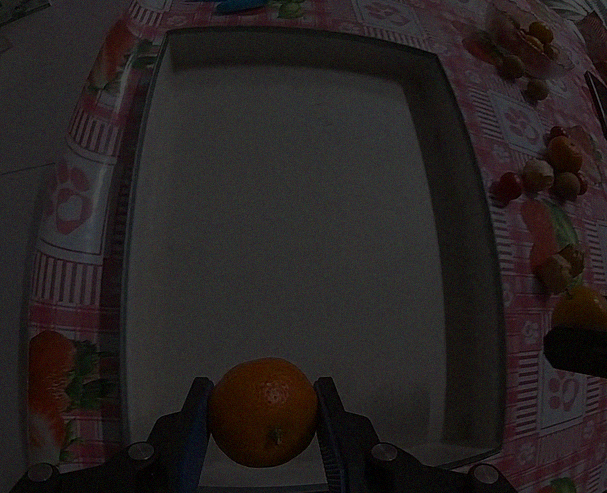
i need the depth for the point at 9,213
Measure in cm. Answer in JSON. {"result_cm": 19.1}
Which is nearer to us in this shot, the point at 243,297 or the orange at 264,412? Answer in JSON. {"result": "orange at 264,412"}
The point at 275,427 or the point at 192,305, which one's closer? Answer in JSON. {"result": "point at 275,427"}
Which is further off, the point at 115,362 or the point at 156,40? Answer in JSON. {"result": "point at 156,40"}
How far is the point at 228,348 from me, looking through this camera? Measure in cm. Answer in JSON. {"result_cm": 18.1}
